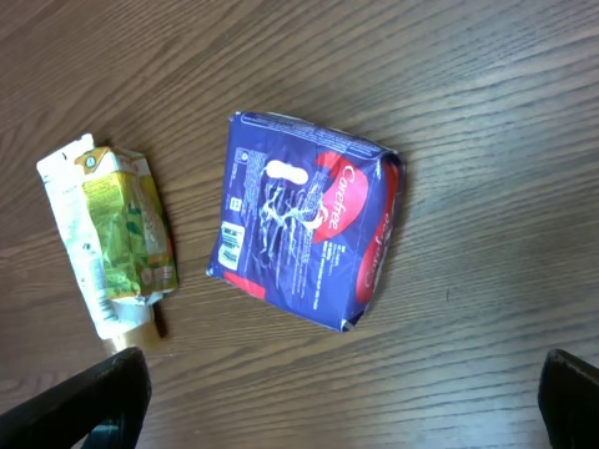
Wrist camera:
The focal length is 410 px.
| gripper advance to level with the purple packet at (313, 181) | 174 mm |
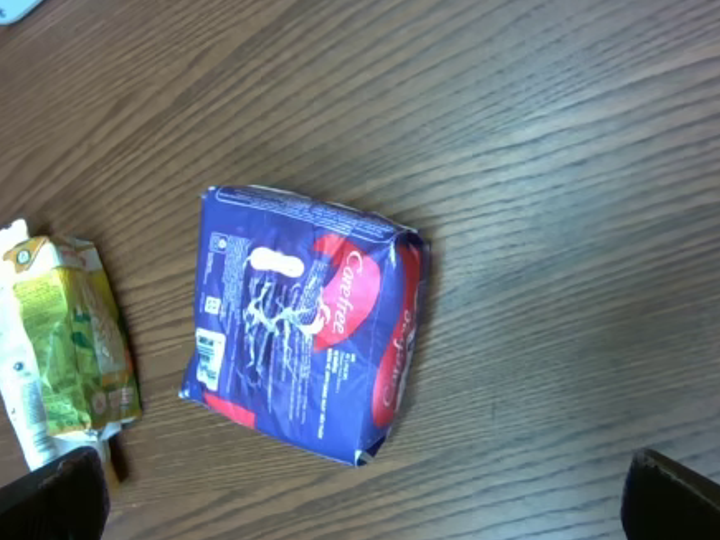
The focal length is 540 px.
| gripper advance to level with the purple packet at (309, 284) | 170 mm |
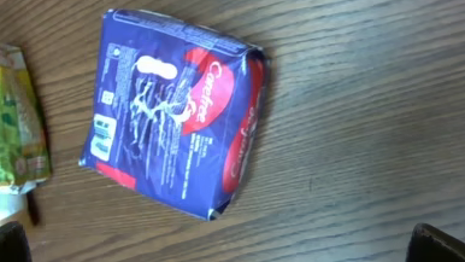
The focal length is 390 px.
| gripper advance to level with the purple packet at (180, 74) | 174 mm |
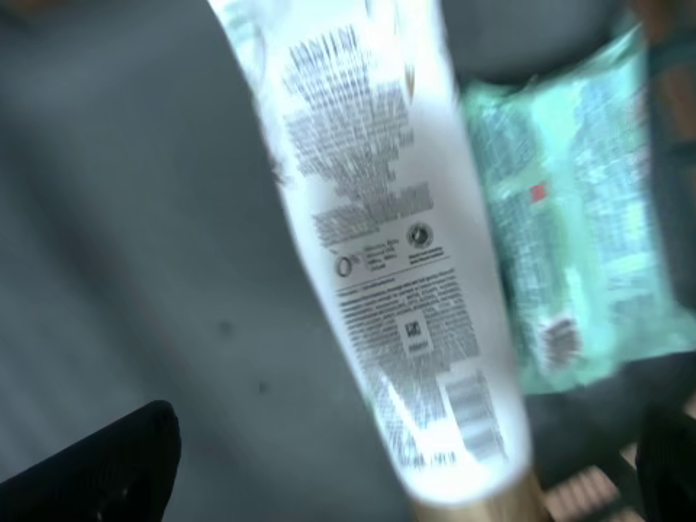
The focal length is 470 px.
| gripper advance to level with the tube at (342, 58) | 82 mm |
